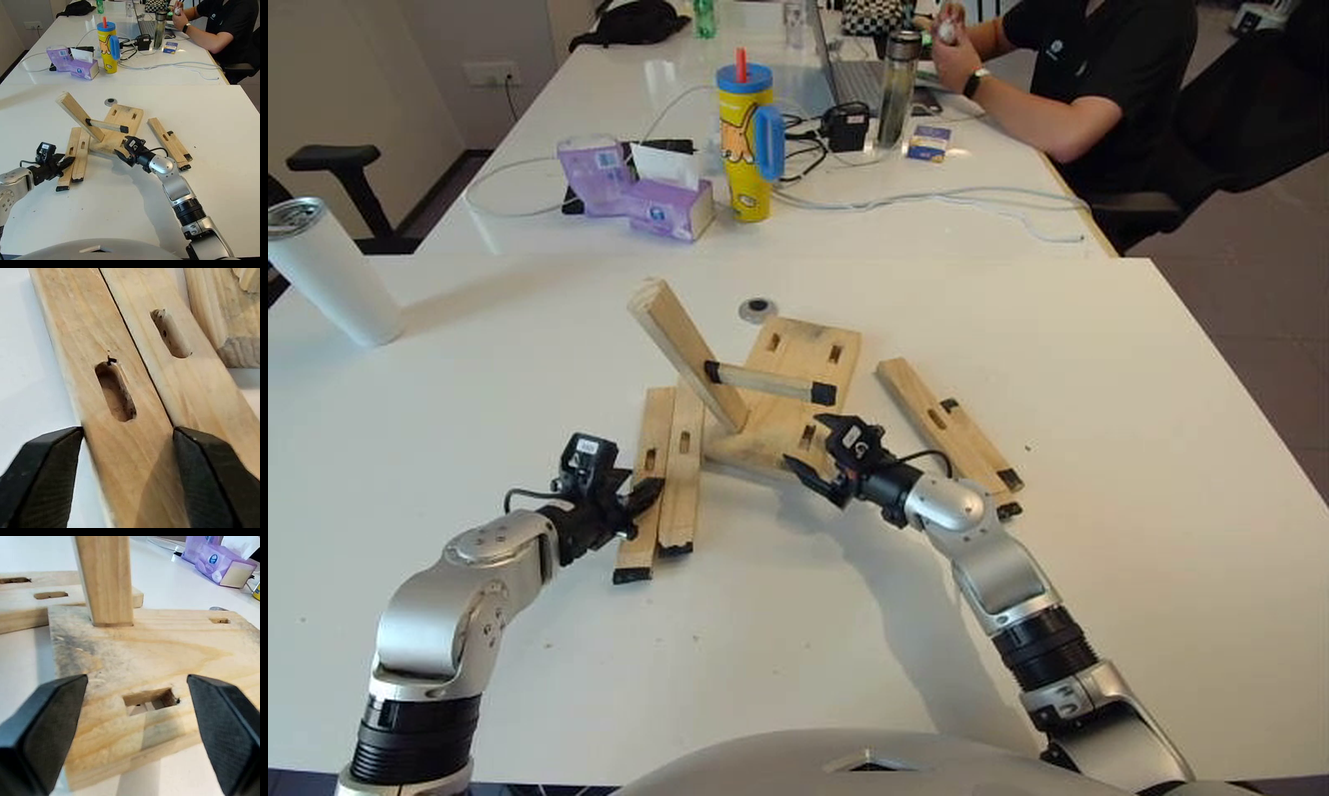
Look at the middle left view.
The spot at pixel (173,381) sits 0.102 m from the camera.
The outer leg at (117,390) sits 0.104 m from the camera.
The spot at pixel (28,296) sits 0.153 m from the camera.
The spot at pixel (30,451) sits 0.068 m from the camera.
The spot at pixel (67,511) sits 0.079 m from the camera.
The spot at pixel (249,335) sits 0.114 m from the camera.
